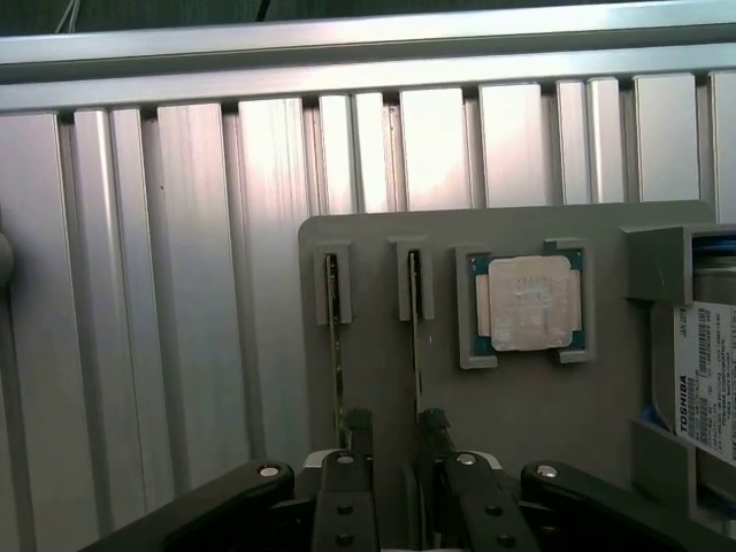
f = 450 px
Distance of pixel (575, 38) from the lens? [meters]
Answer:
0.227 meters.
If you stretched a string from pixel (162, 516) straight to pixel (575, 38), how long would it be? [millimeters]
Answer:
263 millimeters.
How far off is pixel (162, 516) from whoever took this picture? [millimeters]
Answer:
81 millimeters.
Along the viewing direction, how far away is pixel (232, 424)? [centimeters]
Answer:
22.7 centimeters.
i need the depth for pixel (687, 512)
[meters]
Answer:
0.190 meters.
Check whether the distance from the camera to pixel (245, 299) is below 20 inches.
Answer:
Yes.
